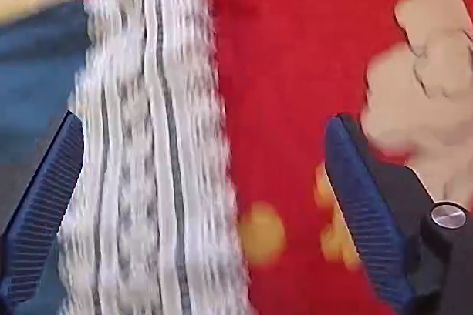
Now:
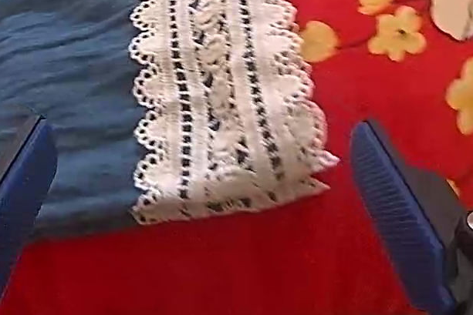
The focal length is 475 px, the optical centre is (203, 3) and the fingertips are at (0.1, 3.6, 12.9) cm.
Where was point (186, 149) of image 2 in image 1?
out of view
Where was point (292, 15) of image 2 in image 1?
[232, 207]
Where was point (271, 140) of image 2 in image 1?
out of view
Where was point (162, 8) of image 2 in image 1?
[93, 178]
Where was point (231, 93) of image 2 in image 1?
[157, 303]
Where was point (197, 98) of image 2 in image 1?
[124, 289]
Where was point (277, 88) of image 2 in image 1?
[205, 307]
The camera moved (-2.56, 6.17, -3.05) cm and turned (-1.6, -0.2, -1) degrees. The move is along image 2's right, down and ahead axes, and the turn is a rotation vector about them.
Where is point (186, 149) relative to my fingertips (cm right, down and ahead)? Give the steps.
In image 1: out of view, so can't triangulate
Depth by eye: about 16.1 cm
Right of the camera: about -0.6 cm
Down from the camera: about 5.1 cm
From the fingertips = (right, down, depth) - fingertips = (-0.6, 5.1, 16.1) - (0.1, 3.6, 12.9) = (-0.7, 1.5, 3.2) cm
Between the fingers? no
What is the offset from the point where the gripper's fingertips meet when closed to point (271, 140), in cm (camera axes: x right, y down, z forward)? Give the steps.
In image 1: out of view, so can't triangulate
Depth by eye: about 14.5 cm
Right of the camera: about 2.2 cm
Down from the camera: about 4.3 cm
From the fingertips = (right, down, depth) - fingertips = (2.2, 4.3, 14.5) - (0.1, 3.6, 12.9) = (2.1, 0.7, 1.6) cm
Between the fingers? maybe
